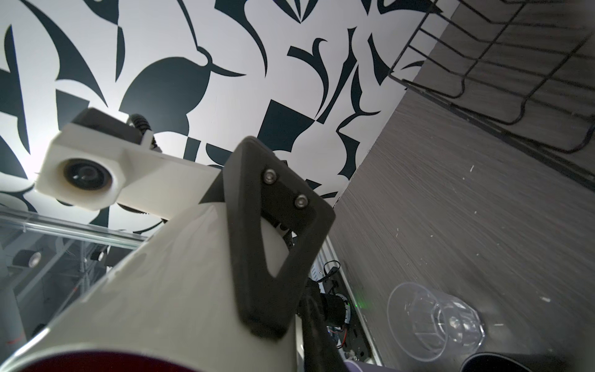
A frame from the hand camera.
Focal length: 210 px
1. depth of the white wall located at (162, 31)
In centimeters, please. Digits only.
42.1
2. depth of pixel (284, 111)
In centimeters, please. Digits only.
53.0
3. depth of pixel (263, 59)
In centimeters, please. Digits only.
46.8
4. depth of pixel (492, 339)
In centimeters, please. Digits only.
26.0
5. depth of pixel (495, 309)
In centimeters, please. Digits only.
26.4
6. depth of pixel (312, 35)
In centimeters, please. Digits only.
45.7
